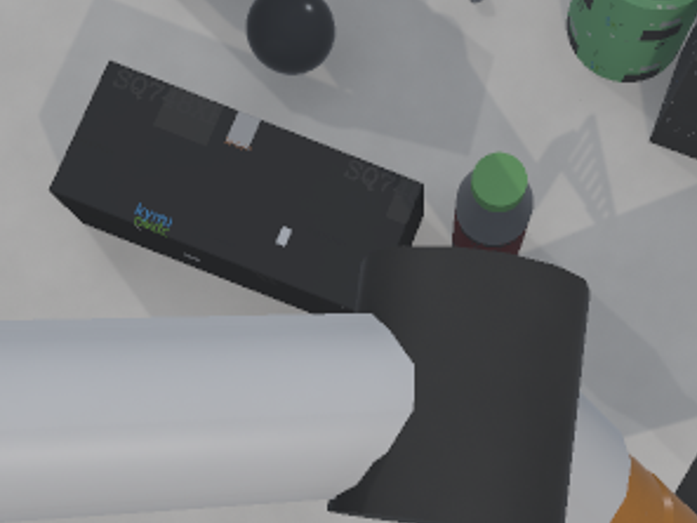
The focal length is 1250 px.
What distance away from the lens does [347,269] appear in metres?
0.73

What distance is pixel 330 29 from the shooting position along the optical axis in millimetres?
809

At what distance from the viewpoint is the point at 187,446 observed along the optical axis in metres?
0.38

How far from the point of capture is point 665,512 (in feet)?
1.58

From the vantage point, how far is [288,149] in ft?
2.47

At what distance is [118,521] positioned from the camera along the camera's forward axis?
0.78m

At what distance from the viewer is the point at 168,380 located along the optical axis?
1.234 ft

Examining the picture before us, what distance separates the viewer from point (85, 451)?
36.9 cm

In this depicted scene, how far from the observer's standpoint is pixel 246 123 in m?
0.76
